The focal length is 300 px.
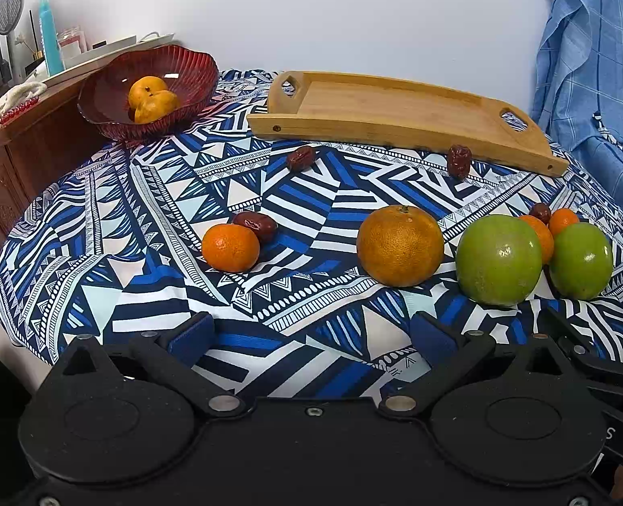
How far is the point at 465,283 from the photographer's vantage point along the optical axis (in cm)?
15.7

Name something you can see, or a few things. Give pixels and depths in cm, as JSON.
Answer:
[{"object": "dark red date", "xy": [257, 225], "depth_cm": 19.3}, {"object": "blue patterned cloth", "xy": [154, 280], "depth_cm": 16.2}]

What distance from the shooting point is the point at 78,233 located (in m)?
0.21

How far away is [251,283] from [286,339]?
0.04 metres

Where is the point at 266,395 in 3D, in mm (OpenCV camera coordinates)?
(-19, 62, 120)

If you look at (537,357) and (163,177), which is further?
(163,177)

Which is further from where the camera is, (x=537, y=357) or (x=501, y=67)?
(x=501, y=67)

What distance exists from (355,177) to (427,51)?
1.856ft

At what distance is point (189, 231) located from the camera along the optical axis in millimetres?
213

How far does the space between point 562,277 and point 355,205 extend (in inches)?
6.66

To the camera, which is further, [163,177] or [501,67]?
[501,67]

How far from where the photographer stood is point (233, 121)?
35.3 cm

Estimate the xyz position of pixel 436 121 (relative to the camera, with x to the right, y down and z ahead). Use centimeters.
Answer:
(16.1, -16.9, 33.6)

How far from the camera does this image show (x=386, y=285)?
0.552 ft

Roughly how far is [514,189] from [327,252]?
212 millimetres

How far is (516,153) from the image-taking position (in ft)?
0.87

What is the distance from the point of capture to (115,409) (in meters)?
0.05

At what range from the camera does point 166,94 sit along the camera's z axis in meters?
0.32
